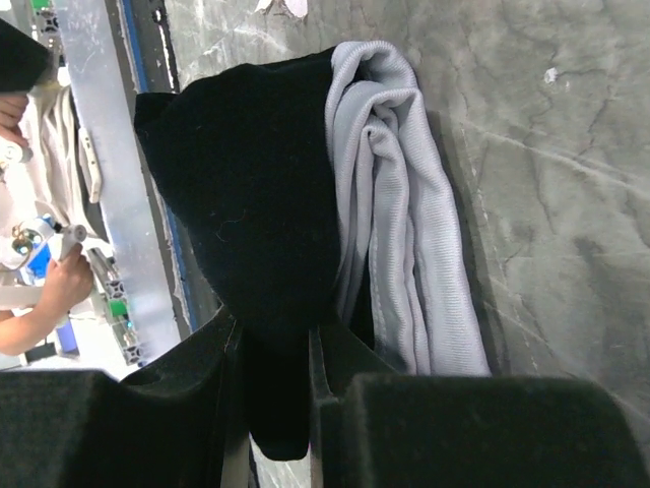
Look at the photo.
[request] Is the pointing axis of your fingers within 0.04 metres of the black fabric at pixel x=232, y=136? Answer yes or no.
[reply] No.
